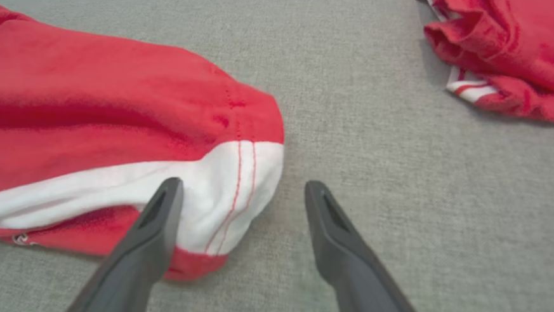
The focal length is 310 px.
> Between the spot at pixel (370, 97) and the spot at pixel (119, 74), which is nearer the lens?
spot at pixel (119, 74)
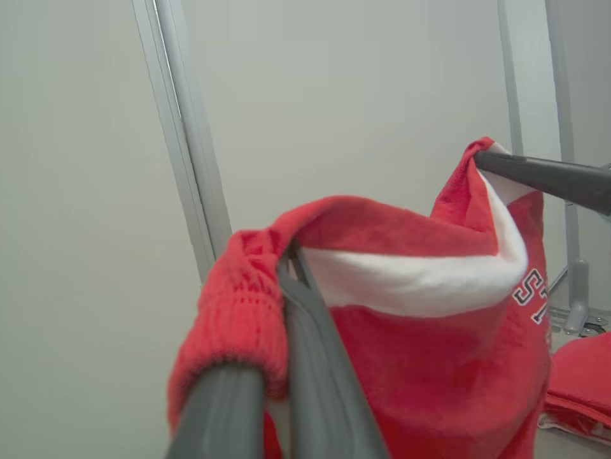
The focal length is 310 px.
> Between the spot at pixel (380, 81) and the spot at pixel (108, 210), which is nearer the lens?
spot at pixel (108, 210)
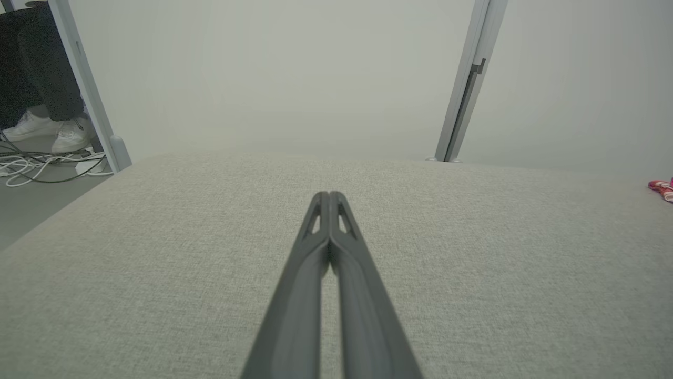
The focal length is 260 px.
> Between the spot at pixel (477, 332) and the spot at pixel (170, 87), which is nearer the lens?
spot at pixel (477, 332)
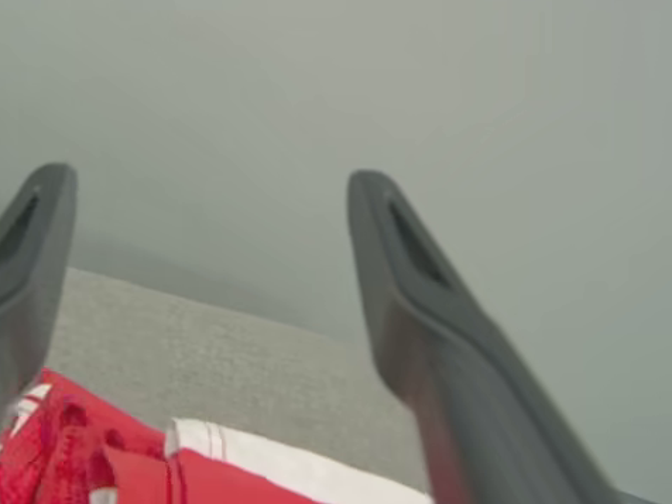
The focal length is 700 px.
> Between the spot at pixel (284, 346) and the spot at pixel (254, 278), which is nearer the lens?
spot at pixel (284, 346)
